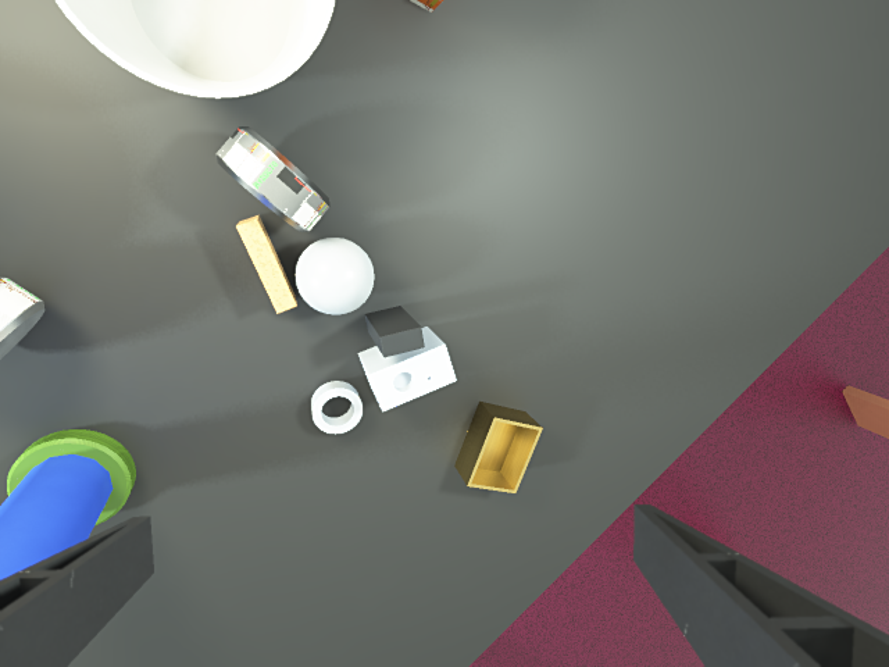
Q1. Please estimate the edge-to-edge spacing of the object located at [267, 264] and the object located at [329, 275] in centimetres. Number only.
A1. 0.6

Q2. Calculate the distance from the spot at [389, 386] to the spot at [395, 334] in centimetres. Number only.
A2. 5.8

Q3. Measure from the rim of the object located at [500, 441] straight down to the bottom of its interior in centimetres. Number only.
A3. 3.8

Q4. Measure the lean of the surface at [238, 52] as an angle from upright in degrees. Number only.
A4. 90

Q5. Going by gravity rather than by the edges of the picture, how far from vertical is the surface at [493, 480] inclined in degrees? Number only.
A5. 1

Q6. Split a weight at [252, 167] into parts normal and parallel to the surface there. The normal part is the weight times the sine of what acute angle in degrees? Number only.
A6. 66

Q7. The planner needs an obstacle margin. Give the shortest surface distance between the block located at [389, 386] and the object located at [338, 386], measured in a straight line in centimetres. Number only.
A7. 1.5

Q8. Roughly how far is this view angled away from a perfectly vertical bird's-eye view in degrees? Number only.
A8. 25

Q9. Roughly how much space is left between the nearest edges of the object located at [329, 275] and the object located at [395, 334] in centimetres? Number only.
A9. 2.0

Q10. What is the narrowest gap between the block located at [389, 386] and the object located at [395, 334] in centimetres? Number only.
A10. 1.2

